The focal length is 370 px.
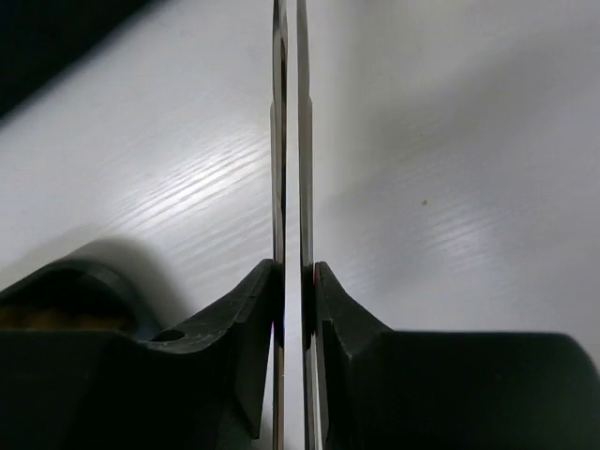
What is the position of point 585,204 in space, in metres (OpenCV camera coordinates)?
(0.148, -0.009, 0.194)

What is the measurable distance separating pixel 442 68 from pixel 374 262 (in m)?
0.108

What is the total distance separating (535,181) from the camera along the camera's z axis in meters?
0.192

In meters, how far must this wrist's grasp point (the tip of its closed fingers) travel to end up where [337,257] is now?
0.069

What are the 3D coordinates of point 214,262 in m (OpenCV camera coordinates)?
(-0.057, 0.024, 0.222)

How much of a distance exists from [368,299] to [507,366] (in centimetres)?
19.3

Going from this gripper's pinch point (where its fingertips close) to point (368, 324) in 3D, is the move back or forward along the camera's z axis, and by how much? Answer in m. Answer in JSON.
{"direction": "back", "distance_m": 0.066}

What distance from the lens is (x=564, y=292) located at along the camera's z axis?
0.209 metres

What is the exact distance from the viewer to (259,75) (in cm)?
18.9

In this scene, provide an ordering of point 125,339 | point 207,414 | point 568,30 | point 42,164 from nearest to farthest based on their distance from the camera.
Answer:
point 125,339
point 207,414
point 568,30
point 42,164

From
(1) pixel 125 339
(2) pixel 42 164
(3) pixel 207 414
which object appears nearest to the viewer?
(1) pixel 125 339

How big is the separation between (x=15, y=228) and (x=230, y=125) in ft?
0.508

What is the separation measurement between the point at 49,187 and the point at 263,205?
130mm

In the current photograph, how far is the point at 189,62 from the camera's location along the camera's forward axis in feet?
0.624

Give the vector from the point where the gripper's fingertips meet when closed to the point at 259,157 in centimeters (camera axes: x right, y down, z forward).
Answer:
(-2.1, -5.5, 5.2)

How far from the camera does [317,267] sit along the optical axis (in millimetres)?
135

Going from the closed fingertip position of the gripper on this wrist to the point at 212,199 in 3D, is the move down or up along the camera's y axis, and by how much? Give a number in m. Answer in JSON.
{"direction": "up", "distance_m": 0.032}

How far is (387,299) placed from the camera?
22.0 centimetres

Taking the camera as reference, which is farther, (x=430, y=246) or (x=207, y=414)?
(x=430, y=246)

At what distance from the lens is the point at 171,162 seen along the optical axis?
0.679ft

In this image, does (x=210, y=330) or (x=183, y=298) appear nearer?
(x=210, y=330)

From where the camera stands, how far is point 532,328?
217mm

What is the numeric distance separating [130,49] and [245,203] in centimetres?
10.0

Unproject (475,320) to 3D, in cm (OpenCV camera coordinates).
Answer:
(10.0, 5.8, 21.9)

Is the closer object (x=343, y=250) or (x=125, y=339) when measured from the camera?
(x=125, y=339)

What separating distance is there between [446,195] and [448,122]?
38mm

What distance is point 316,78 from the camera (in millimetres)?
187
